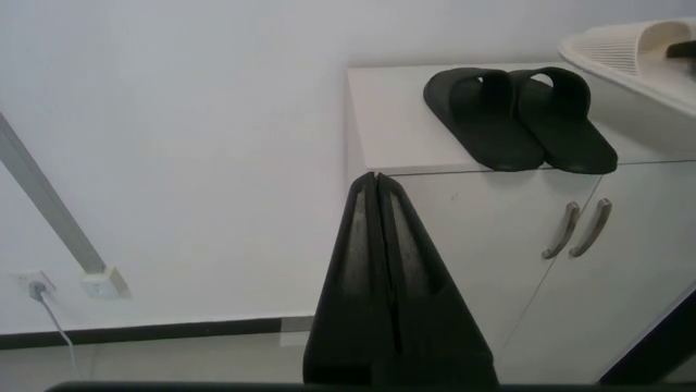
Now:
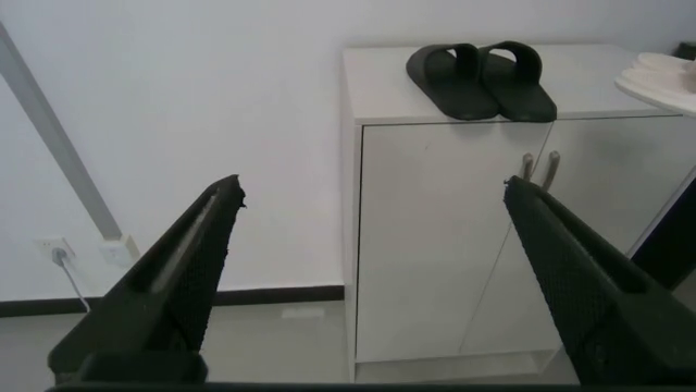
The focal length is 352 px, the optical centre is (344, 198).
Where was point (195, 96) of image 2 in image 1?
[180, 122]
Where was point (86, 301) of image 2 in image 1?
[66, 334]
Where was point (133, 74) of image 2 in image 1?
[108, 98]
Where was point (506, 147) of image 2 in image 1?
[548, 196]
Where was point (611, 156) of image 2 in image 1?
[671, 202]
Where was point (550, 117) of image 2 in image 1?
[609, 167]
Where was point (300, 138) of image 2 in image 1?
[300, 166]
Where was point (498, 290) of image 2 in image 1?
[524, 340]
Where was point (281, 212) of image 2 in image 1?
[279, 244]
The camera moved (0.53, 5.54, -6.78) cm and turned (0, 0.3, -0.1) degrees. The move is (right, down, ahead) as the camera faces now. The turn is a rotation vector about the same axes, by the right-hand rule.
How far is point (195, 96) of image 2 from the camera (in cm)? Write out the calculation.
Same point in image 1: (180, 122)
Lens distortion: small
With the camera's turn undone = (180, 122) rotated by (0, -0.3, 0.1) degrees = (178, 122)
Parallax in y = 122 - 96 = 26 px
Pixels from centre = 122 - 198 = -76 px
Depth = (focal length × move down - pixels from centre × move ahead) / parallax = (352 × 5.54 - (-76) × (-6.78)) / 26 = (1950.08 - 515.28) / 26 = 1434.8 / 26 = 55.2 cm
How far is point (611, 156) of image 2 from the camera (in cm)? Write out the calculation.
Same point in image 1: (671, 202)
Lens distortion: too large to triangulate
Depth by eye ≈ 41.0 cm
